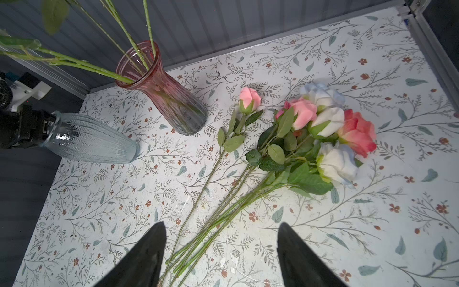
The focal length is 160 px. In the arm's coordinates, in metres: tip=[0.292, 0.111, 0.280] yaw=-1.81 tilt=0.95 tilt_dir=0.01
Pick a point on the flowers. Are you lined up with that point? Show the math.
Flowers: at (297, 139)
Going straight down, the gripper lands at: (263, 224)
Error right in the image: about 0.092 m
Error up in the image: about 0.148 m
Image right, in the arm's axes = (cos(yaw), sin(yaw)) = (cos(-1.81), sin(-1.81)) = (-0.237, -0.972)
Image up, in the arm's axes = (-sin(yaw), cos(yaw)) = (0.972, -0.237)
Move = error right * image right + error up * image up = 0.092 * (-0.237, -0.972) + 0.148 * (0.972, -0.237) = (0.122, -0.124) m
Target = tip + move = (0.292, 0.111) + (0.122, -0.124) = (0.414, -0.013) m
Distance to move = sqrt(0.122^2 + (-0.124)^2) = 0.174 m
Lined up (within 0.02 m)? 0.174 >= 0.02, so no
